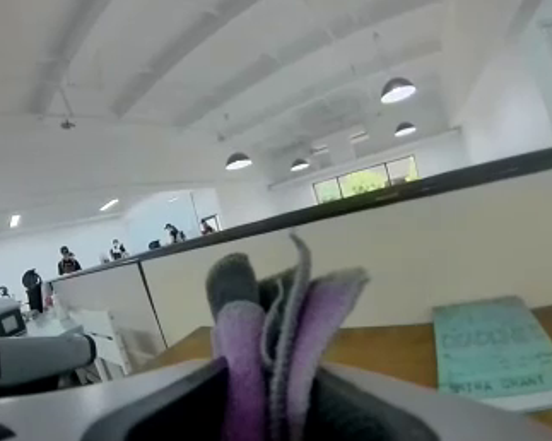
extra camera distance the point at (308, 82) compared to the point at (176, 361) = 3.97m.
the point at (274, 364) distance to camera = 0.09m.
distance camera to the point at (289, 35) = 3.37m.
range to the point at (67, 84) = 2.73m.
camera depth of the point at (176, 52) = 3.15m.
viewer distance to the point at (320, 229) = 0.55m.
